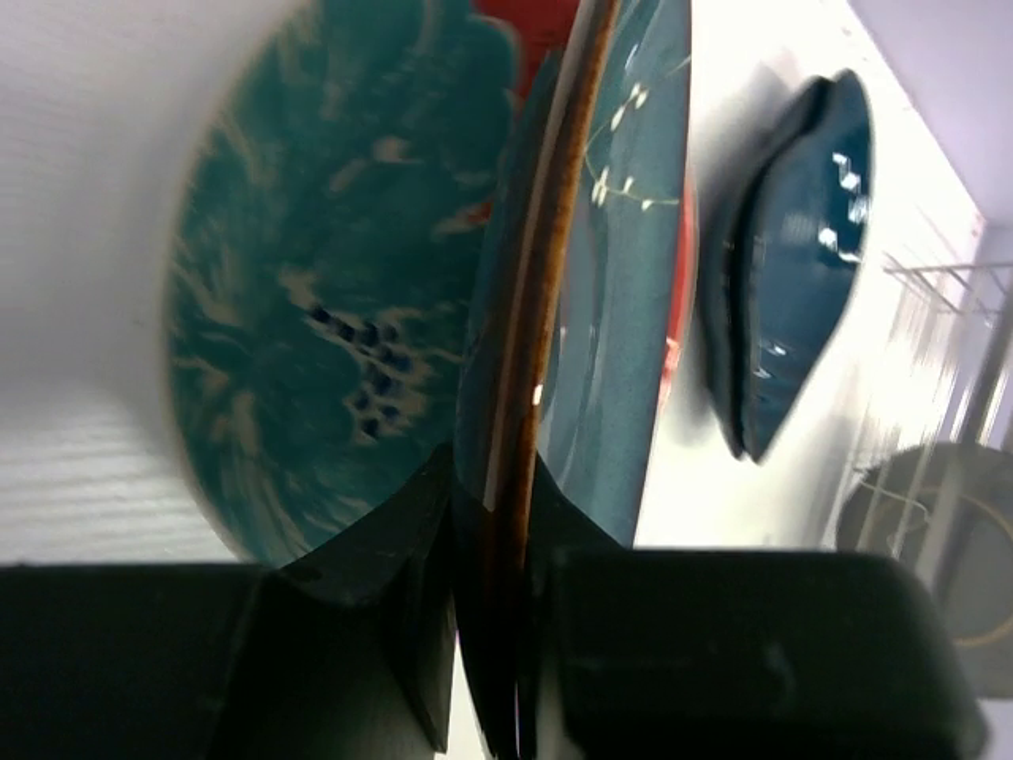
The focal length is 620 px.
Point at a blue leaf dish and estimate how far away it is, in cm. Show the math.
Location: (803, 233)
Edges: (772, 441), (822, 111)
Size in pixels = √((822 - 772)² + (441 - 111)²) = 334 px
True size ≈ 18.4 cm
Distance from the camera = focal length × true size / size in pixels = 620 × 18.4 / 334 = 34.2 cm
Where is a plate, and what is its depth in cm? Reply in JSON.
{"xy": [586, 214], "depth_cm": 20.0}
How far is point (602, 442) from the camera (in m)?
0.236
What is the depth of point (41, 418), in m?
0.151
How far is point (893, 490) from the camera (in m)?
0.570
